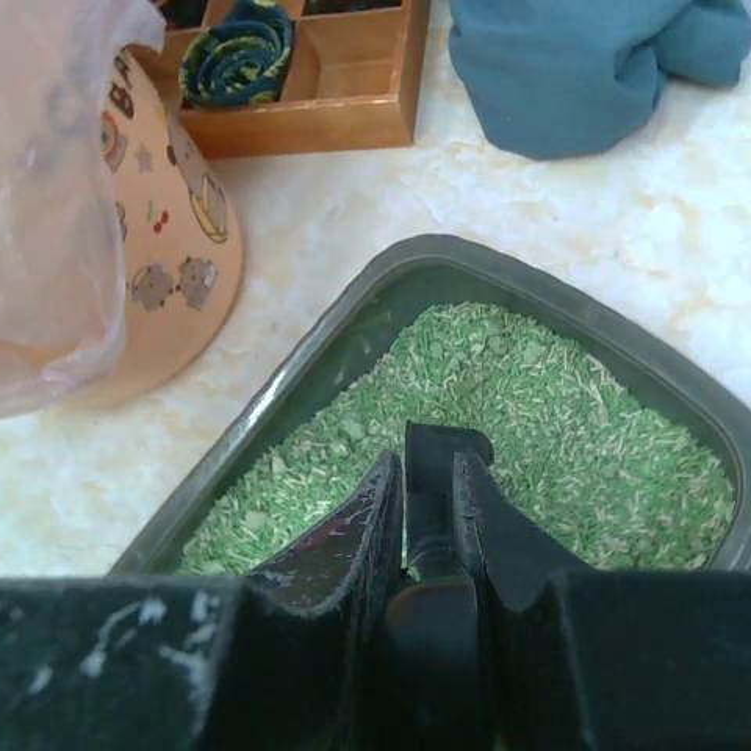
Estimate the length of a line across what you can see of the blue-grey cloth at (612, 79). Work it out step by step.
True size ≈ 19.7 cm
Endpoints: (460, 79), (739, 79)
Apparent size = 739 - 460 = 279 px
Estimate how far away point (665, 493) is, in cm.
33.5
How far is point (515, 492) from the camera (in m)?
0.345
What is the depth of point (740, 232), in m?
0.402
